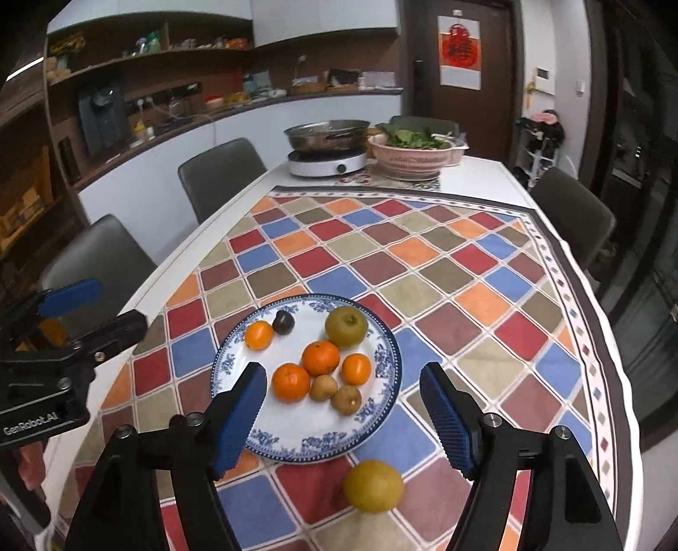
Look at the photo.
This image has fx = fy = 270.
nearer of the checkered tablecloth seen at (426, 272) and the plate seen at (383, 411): The plate
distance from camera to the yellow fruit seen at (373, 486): 15.3 centimetres
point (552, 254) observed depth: 41.4 centimetres
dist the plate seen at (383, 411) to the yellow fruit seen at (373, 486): 8.3 centimetres
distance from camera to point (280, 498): 17.7 centimetres
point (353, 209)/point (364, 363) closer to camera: Point (364, 363)
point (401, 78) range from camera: 157.1 centimetres
